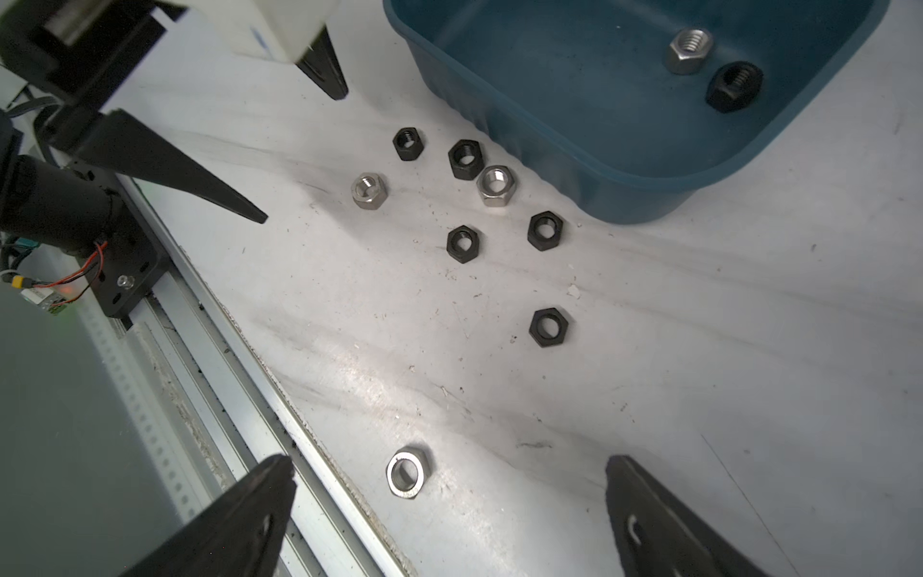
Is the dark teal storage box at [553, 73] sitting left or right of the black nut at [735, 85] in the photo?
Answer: left
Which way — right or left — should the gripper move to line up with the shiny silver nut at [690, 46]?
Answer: right
